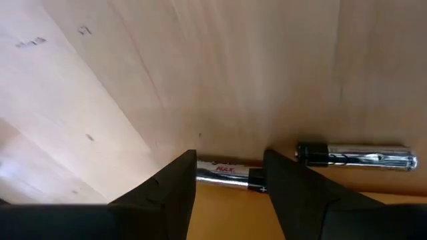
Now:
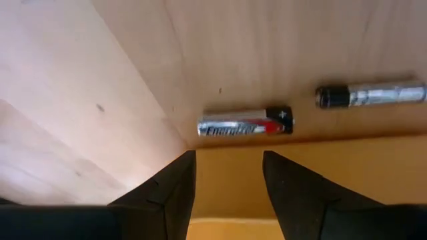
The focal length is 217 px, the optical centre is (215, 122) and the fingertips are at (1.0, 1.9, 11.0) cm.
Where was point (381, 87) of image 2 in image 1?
[364, 150]
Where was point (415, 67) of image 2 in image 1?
[402, 134]
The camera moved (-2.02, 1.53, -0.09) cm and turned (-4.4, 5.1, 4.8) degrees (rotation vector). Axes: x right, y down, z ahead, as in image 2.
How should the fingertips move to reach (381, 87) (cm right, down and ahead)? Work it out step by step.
Match in image 1: (364, 150)
Lens distortion: small
With the camera's turn undone = (364, 150) rotated by (4.4, -5.1, -4.8) degrees = (338, 121)
Disparity in x = 338 - 381 = -43 px
Pixels from centre = 338 - 215 = 123 px
Depth = (focal length × move right - pixels from centre × move ahead) / disparity = (217 × (-2.02) - 123 × (-0.09)) / (-43) = (-438.34 - (-11.07)) / (-43) = -427.27 / (-43) = 9.9 cm
Right of the camera = (x - centre x) × depth / focal length = (381 - 215) × 9.9 / 217 = 7.6 cm
Down from the camera = (y - centre y) × depth / focal length = (87 - 122) × 9.9 / 217 = -1.6 cm
From the fingertips = (right, down, depth) - fingertips = (7.6, -1.6, 9.9) - (1.0, 1.9, 11.0) = (6.6, -3.5, -1.1) cm
Between the fingers? no
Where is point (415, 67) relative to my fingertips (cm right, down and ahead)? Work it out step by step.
Match in image 1: (402, 134)
Lens distortion: small
With the camera's turn undone = (402, 134) rotated by (4.4, -5.1, -4.8) degrees = (371, 103)
Disparity in x = 371 - 415 = -44 px
Pixels from centre = 371 - 215 = 156 px
Depth = (focal length × move right - pixels from centre × move ahead) / disparity = (217 × (-2.02) - 156 × (-0.09)) / (-44) = (-438.34 - (-14.04)) / (-44) = -424.3 / (-44) = 9.6 cm
Right of the camera = (x - centre x) × depth / focal length = (415 - 215) × 9.6 / 217 = 8.8 cm
Down from the camera = (y - centre y) × depth / focal length = (67 - 122) × 9.6 / 217 = -2.4 cm
From the fingertips = (right, down, depth) - fingertips = (8.8, -2.4, 9.6) - (1.0, 1.9, 11.0) = (7.8, -4.3, -1.4) cm
Between the fingers? no
